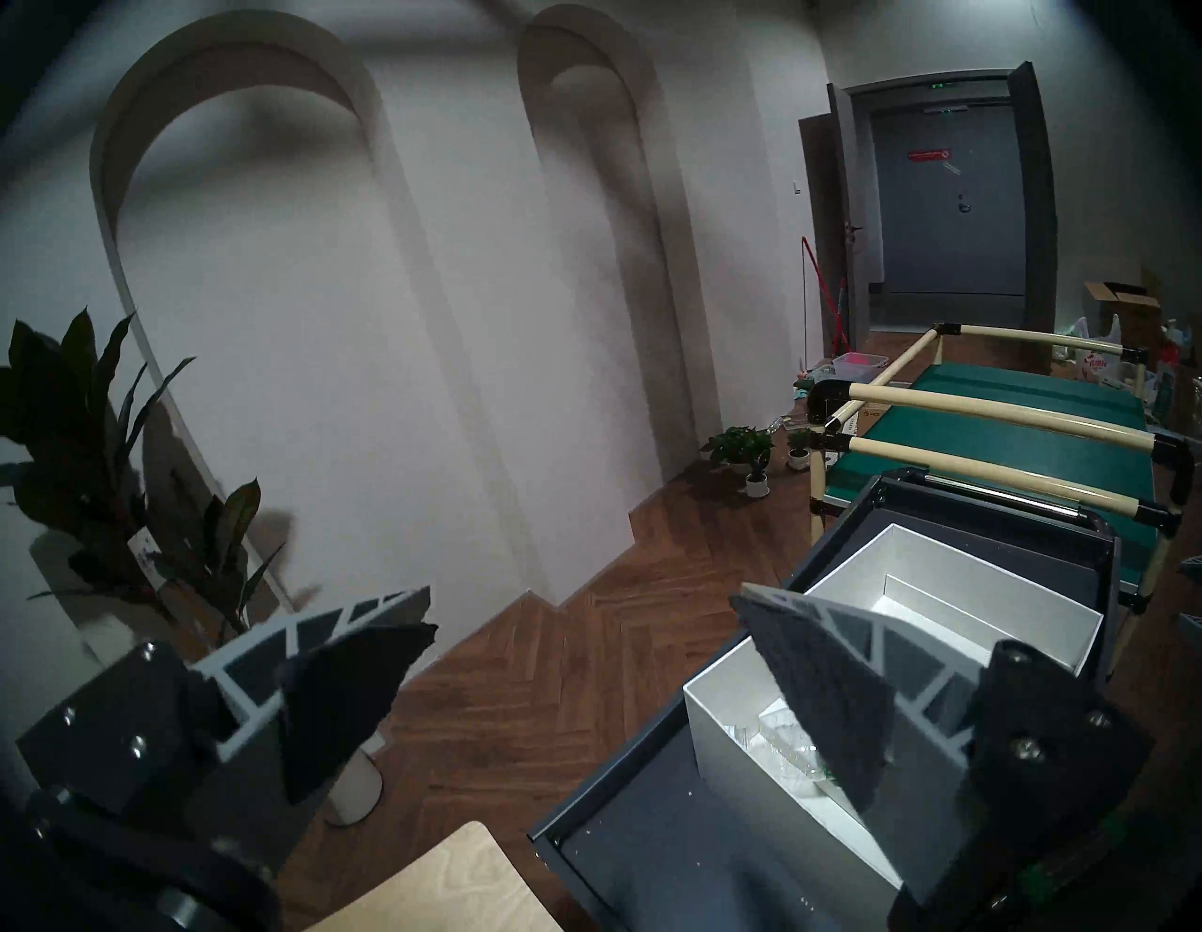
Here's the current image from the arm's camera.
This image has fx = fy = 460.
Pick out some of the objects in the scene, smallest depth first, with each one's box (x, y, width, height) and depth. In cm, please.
white box: [684, 639, 218, 291], 24.4 cm
black tray cart: [528, 468, 592, 464], 36.6 cm
white box: [806, 524, 297, 150], 40.4 cm
green potted plant: [742, 429, 31, 69], 226.0 cm
green potted plant: [728, 427, 28, 50], 231.6 cm
clear plastic bin: [832, 352, 56, 31], 295.2 cm
gray door: [872, 102, 153, 225], 325.9 cm
gray door: [828, 84, 42, 265], 368.3 cm

